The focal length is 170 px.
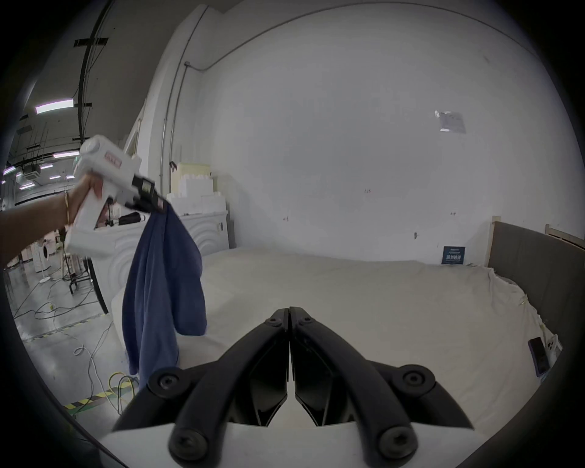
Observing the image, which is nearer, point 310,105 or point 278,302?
point 278,302

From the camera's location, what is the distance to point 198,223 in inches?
48.30

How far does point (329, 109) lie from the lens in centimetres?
101.2

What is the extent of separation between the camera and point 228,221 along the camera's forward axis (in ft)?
5.358

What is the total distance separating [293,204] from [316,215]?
20.1 cm

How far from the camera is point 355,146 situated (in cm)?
99.0

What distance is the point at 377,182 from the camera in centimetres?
96.6

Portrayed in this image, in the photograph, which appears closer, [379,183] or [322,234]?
[379,183]

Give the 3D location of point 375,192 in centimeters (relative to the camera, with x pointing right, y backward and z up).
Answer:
(51.9, -98.5, 26.3)

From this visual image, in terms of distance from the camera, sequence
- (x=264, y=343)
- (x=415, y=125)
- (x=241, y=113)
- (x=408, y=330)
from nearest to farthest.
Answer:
(x=264, y=343), (x=408, y=330), (x=415, y=125), (x=241, y=113)

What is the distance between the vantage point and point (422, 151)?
78.3cm

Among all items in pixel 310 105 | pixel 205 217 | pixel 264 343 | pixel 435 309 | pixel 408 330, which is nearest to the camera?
pixel 264 343

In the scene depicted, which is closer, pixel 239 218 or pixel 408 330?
pixel 408 330

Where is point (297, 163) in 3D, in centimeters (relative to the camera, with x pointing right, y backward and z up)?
(3.6, -121.5, 52.7)

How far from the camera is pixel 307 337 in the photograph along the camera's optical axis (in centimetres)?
7.4

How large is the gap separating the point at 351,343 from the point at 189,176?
4.776ft

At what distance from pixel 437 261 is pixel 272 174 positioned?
4.463 ft

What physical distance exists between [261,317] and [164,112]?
8.160ft

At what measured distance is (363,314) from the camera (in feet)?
1.640

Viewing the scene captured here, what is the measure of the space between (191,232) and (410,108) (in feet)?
5.815

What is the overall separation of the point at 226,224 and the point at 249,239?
0.254m

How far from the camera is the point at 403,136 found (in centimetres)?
82.2

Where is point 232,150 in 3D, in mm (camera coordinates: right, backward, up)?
(-591, -1522, 833)
